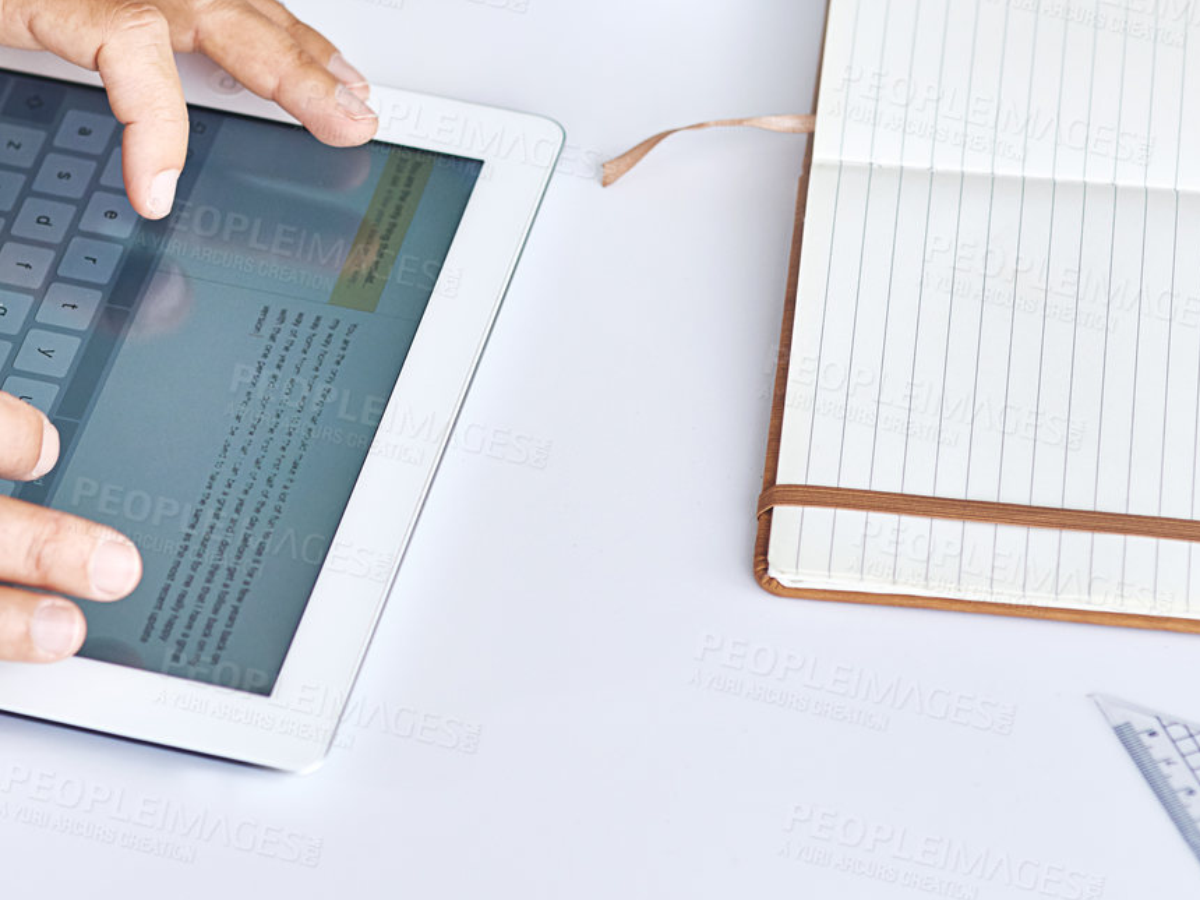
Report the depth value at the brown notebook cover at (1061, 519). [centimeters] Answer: It's roughly 85.3 centimeters from the lens.
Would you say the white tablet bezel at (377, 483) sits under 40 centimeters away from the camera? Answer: no
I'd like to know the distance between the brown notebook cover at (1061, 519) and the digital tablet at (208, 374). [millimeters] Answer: Estimated: 254 millimeters.
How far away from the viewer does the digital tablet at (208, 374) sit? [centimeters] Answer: I'd say 91.8 centimeters.
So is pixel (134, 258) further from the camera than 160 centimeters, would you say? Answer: no
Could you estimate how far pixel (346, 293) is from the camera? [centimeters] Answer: Somewhere near 93.6 centimeters.
